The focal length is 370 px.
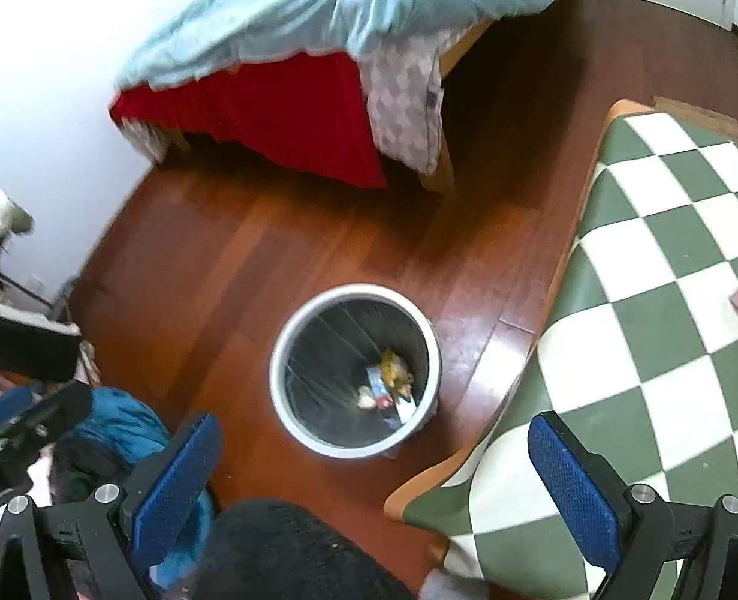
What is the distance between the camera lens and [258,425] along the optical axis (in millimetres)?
827

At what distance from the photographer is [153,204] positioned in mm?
1478

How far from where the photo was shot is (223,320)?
100.7 cm

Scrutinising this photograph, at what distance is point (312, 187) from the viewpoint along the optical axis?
44.30 inches

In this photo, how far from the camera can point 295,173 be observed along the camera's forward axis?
1.189m

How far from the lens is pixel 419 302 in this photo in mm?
833

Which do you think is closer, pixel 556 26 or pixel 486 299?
pixel 486 299

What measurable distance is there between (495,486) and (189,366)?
0.962 metres

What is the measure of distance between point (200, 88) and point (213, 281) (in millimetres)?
616

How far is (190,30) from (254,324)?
3.029ft

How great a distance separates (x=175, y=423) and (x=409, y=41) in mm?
1082

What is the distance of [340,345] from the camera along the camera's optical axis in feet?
2.145

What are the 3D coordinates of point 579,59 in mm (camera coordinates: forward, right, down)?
(1051, 819, -953)

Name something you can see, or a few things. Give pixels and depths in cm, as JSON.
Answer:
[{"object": "checked table", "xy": [647, 291], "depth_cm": 26.3}]

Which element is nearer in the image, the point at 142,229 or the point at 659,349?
the point at 659,349

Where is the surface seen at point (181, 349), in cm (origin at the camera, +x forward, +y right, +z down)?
(101.8, -57.0, 14.8)

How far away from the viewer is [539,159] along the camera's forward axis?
0.898 metres

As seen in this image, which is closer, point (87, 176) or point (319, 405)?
point (319, 405)
